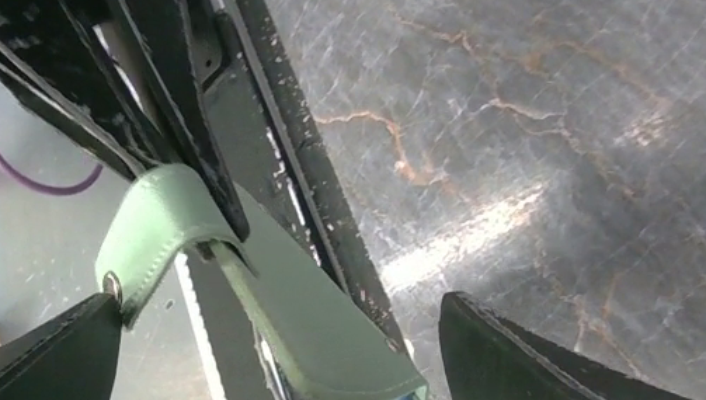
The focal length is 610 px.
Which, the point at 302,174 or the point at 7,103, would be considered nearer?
the point at 302,174

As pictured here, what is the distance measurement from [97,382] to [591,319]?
25.0 centimetres

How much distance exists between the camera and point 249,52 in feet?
1.54

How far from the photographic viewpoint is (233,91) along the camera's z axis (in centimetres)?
46.6

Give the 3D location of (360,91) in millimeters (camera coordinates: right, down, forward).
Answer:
(3, -70, 403)

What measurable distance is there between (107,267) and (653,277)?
0.25 metres

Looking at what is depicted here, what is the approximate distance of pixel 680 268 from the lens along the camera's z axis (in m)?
0.29

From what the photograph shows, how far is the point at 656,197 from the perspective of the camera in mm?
300

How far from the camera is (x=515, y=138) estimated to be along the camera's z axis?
1.118 ft

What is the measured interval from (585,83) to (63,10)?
272 mm

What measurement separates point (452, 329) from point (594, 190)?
0.20m

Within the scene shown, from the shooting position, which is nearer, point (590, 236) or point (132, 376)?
point (590, 236)

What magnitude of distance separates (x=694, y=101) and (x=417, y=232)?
14.9 centimetres

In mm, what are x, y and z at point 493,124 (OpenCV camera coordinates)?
(76, -41, 349)

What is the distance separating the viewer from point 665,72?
30.6 cm

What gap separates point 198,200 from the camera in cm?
13.8

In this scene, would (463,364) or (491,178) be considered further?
(491,178)

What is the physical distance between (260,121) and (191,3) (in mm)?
131

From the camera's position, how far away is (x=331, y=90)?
1.366 feet

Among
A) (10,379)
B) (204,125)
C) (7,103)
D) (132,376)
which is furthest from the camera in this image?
(7,103)

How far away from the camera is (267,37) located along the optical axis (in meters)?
0.46

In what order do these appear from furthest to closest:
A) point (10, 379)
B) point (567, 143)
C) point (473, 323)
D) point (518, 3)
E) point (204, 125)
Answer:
point (518, 3)
point (567, 143)
point (204, 125)
point (473, 323)
point (10, 379)

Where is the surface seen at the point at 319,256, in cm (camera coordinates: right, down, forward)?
(-2.3, 3.7, 40.0)
